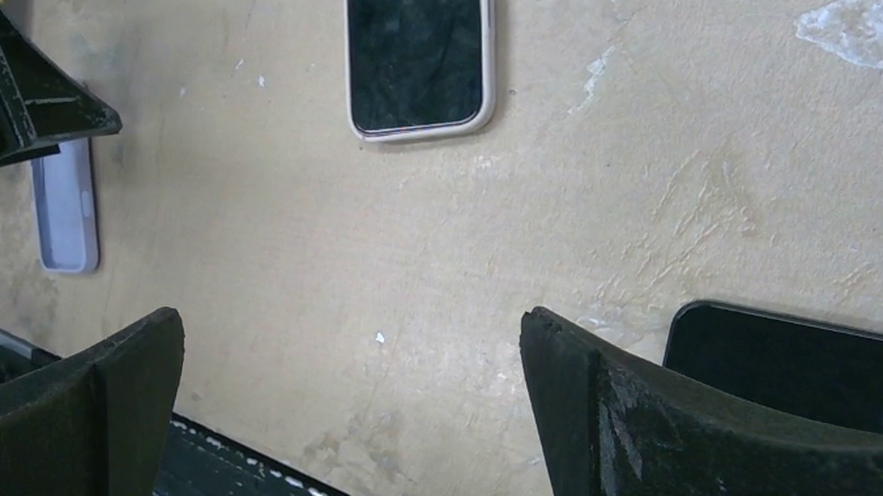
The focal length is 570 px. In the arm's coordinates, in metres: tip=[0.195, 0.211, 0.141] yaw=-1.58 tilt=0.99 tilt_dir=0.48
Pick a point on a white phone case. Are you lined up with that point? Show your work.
White phone case: pixel (446, 131)
Spot straight below the gripper: (524, 279)
Offset right in the picture ≈ -0.033 m
Offset up in the picture ≈ 0.068 m
Picture right, in the arm's axes = (cos(yaw), sin(yaw)) = (cos(-1.58), sin(-1.58)) = (-0.009, -1.000)
Picture up, in the arm's axes = (-sin(yaw), cos(yaw)) = (1.000, -0.009)
Move = offset right · picture right + offset up · picture up = -0.033 · (-0.009, -1.000) + 0.068 · (1.000, -0.009) = (0.068, 0.032) m
Goal = tip + move = (0.195, 0.211) + (0.068, 0.032) = (0.263, 0.243) m
Length of the move = √(0.068² + 0.032²) = 0.075 m
Lined up (within 0.02 m)? 0.075 ≥ 0.02, so no
